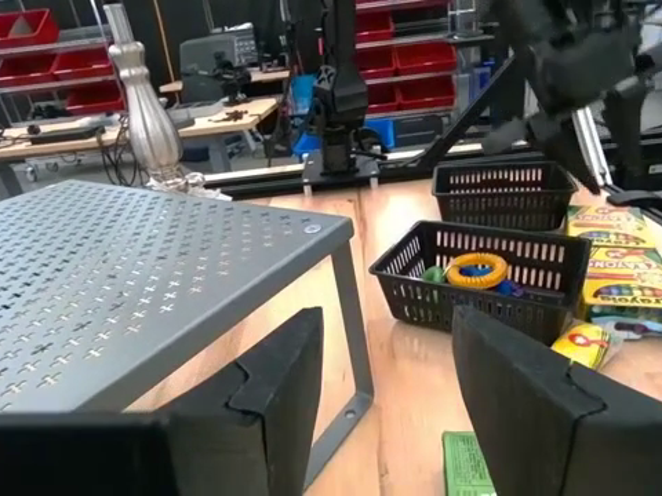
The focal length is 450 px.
**Question:** How far do I shift left or right to line up with the yellow-green crayon box at pixel x=608, y=225?
**Answer:** About 250 millimetres to the right, I think.

**Question:** What is the remaining forward travel for the fingers to reach the yellow-green crayon box at pixel x=608, y=225?
**Answer:** The yellow-green crayon box at pixel x=608, y=225 is 335 millimetres ahead.

